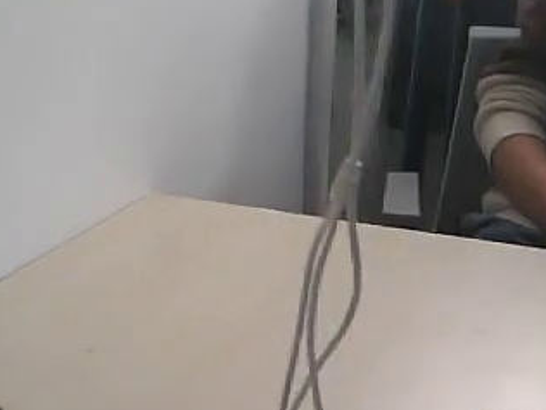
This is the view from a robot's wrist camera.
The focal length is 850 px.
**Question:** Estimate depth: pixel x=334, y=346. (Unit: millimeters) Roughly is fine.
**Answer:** 601

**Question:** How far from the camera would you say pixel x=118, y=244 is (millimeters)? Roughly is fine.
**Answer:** 766

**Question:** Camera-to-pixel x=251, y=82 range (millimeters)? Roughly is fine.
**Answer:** 1133

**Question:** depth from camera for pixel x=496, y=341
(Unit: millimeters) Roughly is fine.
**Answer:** 624

